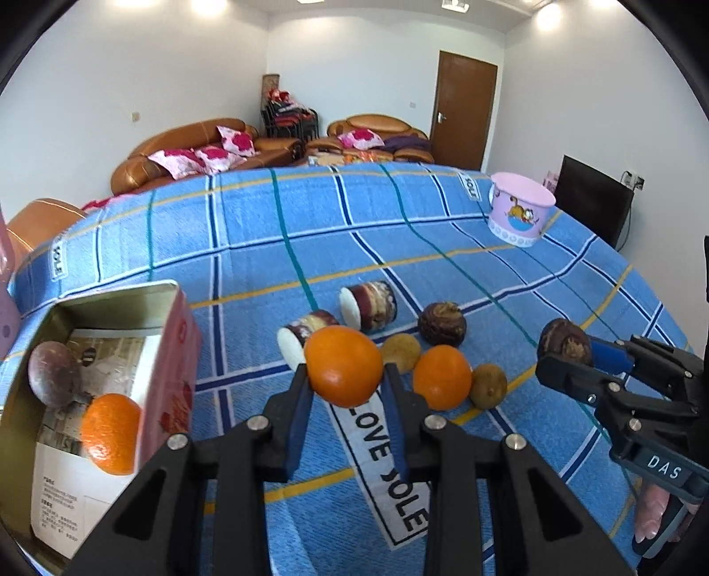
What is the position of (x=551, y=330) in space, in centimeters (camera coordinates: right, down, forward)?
(11.6, 1.6, 12.1)

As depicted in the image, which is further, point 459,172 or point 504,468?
point 459,172

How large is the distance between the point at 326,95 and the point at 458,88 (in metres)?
1.95

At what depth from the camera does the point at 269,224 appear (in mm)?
285

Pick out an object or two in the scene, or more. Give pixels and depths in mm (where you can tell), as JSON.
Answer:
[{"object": "blue plaid cloth", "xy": [443, 248], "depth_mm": 297}, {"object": "dark round fruit", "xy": [53, 372]}]

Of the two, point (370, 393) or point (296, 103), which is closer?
point (370, 393)

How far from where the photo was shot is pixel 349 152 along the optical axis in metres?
2.65

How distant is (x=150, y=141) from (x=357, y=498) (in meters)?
2.76

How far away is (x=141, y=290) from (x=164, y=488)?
0.15 metres

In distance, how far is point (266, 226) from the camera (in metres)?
0.28

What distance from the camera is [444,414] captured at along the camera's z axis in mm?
145

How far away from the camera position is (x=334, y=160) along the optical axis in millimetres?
1862

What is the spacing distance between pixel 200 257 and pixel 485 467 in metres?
0.29

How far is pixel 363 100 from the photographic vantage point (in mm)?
3134

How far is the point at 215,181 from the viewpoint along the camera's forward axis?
27.6 centimetres

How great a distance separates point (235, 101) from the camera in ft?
8.55

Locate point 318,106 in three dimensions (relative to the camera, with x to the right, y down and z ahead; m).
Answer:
(-0.419, -2.946, 3.263)

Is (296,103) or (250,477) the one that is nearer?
(250,477)
